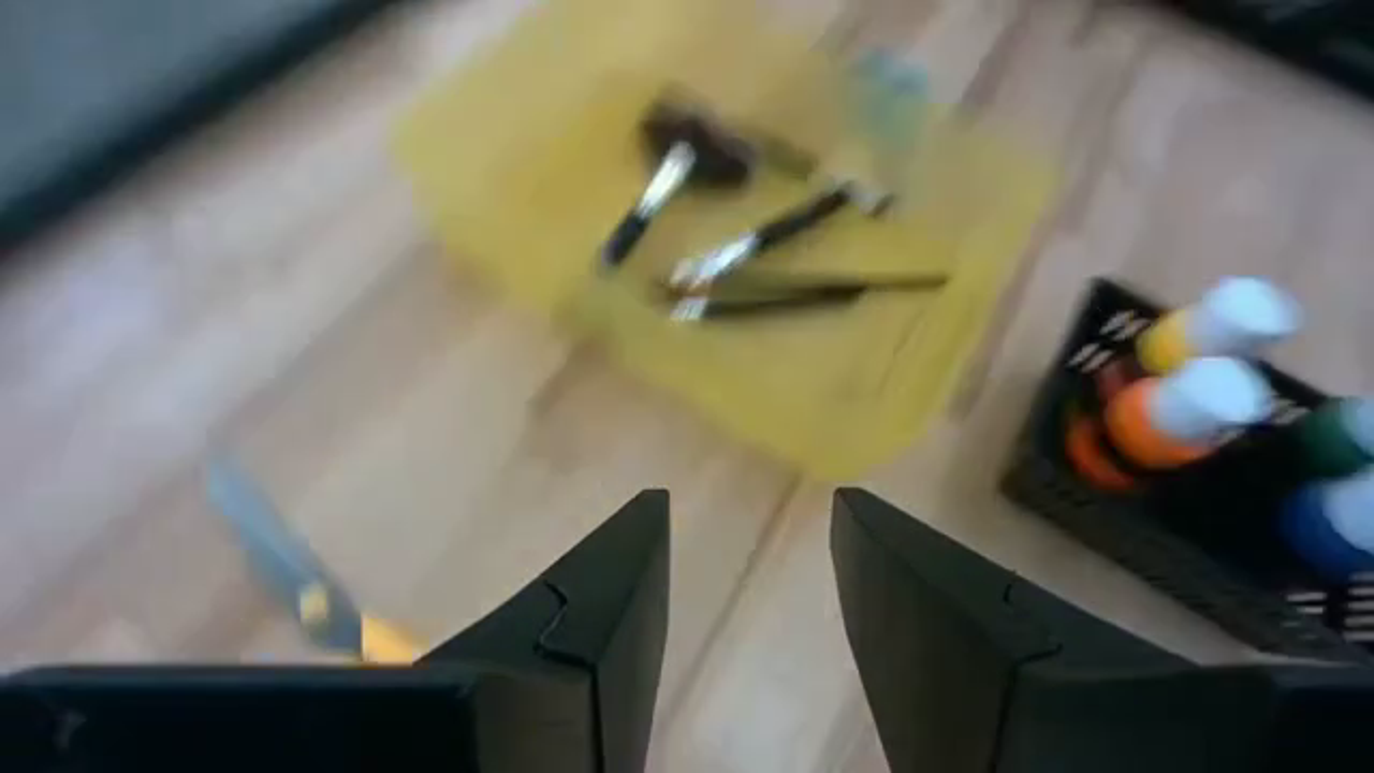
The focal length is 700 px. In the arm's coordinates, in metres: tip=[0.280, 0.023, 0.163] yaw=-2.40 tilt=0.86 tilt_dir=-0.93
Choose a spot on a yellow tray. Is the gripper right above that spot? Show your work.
Yellow tray: pixel (823, 383)
Going straight down, the gripper lands at: (663, 671)
Error right in the picture ~ 0.074 m
Error up in the picture ~ 0.133 m
Picture right, in the arm's axes = (cos(yaw), sin(yaw)) = (cos(-2.40), sin(-2.40)) = (-0.737, -0.675)
Picture up, in the arm's axes = (-sin(yaw), cos(yaw)) = (0.675, -0.737)
Move = error right * picture right + error up * picture up = 0.074 * (-0.737, -0.675) + 0.133 * (0.675, -0.737) = (0.035, -0.148) m
New position = tip + move = (0.280, 0.023) + (0.035, -0.148) = (0.315, -0.125) m
Length of the move = sqrt(0.035**2 + (-0.148)**2) = 0.152 m
Lined up (within 0.02 m)? 0.152 >= 0.02, so no
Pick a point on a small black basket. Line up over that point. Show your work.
Small black basket: pixel (1194, 512)
Going straight down, the gripper lands at: (663, 671)
Error right in the picture ~ 0.237 m
Error up in the picture ~ 0.069 m
Picture right, in the arm's axes = (cos(yaw), sin(yaw)) = (cos(-2.40), sin(-2.40)) = (-0.737, -0.675)
Picture up, in the arm's axes = (-sin(yaw), cos(yaw)) = (0.675, -0.737)
Move = error right * picture right + error up * picture up = 0.237 * (-0.737, -0.675) + 0.069 * (0.675, -0.737) = (-0.128, -0.211) m
New position = tip + move = (0.280, 0.023) + (-0.128, -0.211) = (0.152, -0.188) m
Length of the move = sqrt((-0.128)**2 + (-0.211)**2) = 0.247 m
Lined up before the move (within 0.02 m)? 0.247 >= 0.02, so no
